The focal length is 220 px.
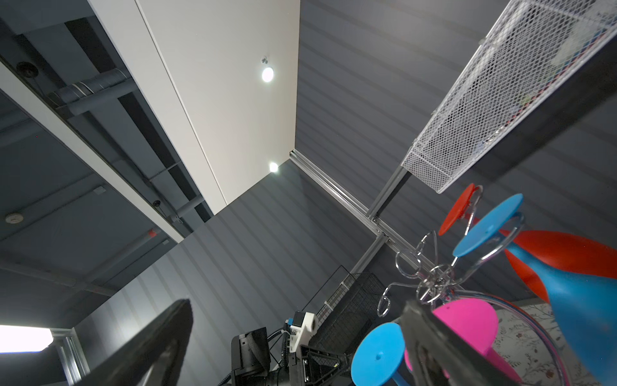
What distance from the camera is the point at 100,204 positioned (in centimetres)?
220.6

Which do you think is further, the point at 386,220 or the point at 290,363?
the point at 386,220

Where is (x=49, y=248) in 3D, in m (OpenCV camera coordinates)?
(-2.362, 0.524, 2.044)

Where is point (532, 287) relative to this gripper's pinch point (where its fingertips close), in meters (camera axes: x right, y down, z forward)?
(0.262, 0.051, 0.146)

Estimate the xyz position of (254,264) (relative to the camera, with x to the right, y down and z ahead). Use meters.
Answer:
(-0.171, 0.270, 0.836)

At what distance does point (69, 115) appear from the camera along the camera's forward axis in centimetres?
144.4

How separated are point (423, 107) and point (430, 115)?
28mm

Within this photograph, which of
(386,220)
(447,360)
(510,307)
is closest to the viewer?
(447,360)

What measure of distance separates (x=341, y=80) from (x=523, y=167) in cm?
48.6

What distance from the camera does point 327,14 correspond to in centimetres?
58.1

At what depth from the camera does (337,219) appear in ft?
3.122

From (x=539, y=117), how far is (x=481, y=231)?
372 mm

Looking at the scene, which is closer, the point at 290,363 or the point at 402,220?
the point at 290,363

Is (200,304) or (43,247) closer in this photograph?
(200,304)

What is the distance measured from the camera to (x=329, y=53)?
644 mm

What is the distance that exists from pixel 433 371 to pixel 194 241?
92.7 centimetres

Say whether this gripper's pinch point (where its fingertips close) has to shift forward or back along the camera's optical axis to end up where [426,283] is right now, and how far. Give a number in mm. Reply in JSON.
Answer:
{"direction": "forward", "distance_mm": 164}

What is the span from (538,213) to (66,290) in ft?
11.537

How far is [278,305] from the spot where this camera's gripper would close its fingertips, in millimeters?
754

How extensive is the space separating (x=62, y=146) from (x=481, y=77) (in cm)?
265.5

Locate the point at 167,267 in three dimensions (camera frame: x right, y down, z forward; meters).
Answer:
(-0.493, 0.274, 0.813)

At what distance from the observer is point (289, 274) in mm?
822

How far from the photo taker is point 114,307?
736 millimetres

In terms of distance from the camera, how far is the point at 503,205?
0.202 m

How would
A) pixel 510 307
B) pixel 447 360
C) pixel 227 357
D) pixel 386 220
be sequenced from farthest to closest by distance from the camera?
pixel 386 220 > pixel 227 357 > pixel 510 307 > pixel 447 360

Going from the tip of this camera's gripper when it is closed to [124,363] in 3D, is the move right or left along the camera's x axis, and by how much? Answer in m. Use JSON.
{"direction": "left", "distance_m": 0.051}

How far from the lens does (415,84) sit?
51.8 cm
